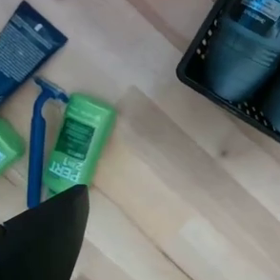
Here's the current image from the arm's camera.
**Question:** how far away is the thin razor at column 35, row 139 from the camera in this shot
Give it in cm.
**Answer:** 25.5

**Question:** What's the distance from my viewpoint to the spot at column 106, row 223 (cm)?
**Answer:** 28.2

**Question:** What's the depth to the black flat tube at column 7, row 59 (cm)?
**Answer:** 25.1

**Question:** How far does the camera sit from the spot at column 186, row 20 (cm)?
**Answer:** 23.9

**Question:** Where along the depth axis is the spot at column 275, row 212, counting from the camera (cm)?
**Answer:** 25.5

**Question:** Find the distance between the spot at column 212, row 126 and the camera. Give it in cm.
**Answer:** 25.0

